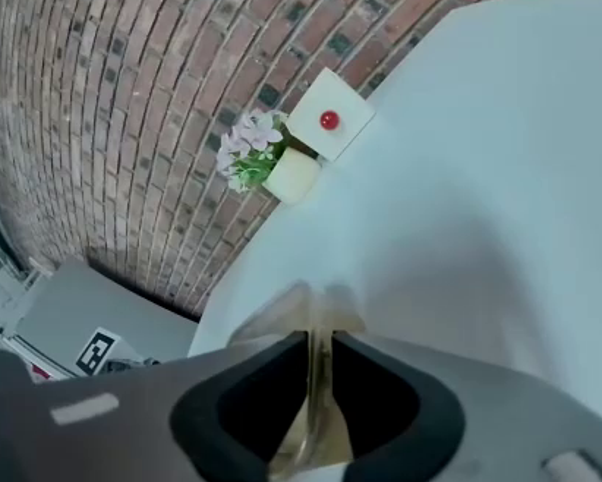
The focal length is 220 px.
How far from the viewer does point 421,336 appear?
106 mm

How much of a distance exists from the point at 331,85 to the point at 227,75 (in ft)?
0.838

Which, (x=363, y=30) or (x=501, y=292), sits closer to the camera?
(x=501, y=292)

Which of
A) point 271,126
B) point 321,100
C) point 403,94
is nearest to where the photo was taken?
point 403,94

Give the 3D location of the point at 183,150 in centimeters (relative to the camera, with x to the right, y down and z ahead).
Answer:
(-30.4, -22.7, 51.1)

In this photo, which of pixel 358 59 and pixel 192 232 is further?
pixel 192 232

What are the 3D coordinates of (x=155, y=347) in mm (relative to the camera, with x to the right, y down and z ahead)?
(-669, 496, 892)

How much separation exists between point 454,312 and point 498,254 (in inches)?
1.45

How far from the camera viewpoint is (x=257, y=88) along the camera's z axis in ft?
1.301

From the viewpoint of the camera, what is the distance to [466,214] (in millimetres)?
110

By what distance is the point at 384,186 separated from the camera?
197 mm

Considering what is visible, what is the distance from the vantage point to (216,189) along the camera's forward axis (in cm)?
58.8

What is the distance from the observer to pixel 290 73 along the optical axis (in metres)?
0.371

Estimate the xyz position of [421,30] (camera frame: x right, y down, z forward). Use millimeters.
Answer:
(217, -390, 273)

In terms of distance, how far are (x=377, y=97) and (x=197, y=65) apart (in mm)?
375

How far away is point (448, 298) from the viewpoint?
0.333 ft

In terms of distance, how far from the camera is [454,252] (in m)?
0.108

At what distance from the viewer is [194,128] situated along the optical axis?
1.533ft

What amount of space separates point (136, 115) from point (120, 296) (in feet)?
2.835

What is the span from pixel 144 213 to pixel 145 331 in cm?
59.0

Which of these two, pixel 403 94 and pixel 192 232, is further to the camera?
pixel 192 232

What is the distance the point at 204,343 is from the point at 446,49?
823 millimetres

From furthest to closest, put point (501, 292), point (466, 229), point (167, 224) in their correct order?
1. point (167, 224)
2. point (466, 229)
3. point (501, 292)
